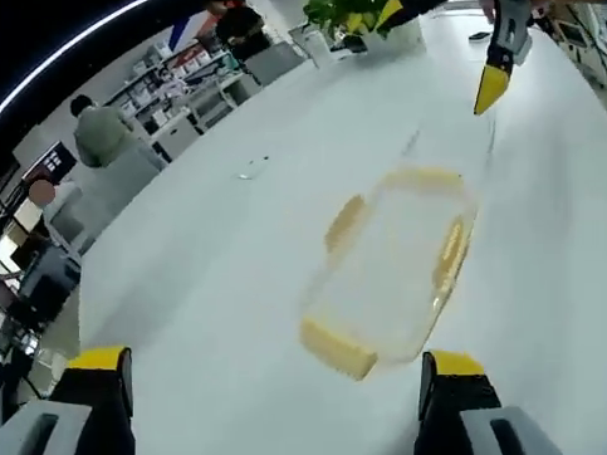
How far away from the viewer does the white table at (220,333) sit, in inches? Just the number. 9.4
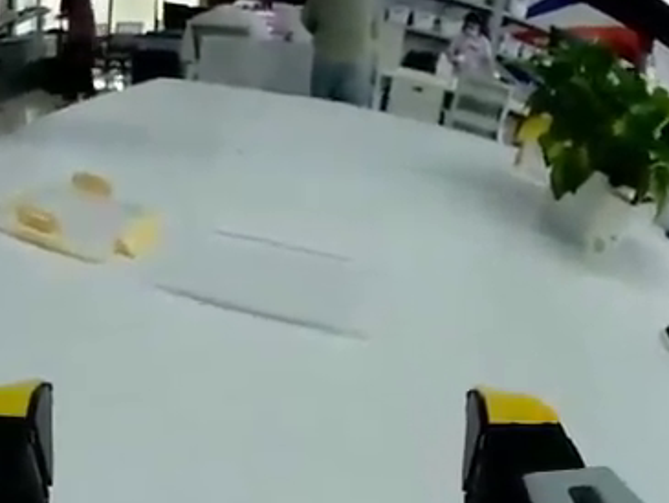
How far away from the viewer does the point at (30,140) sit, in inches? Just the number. 20.5
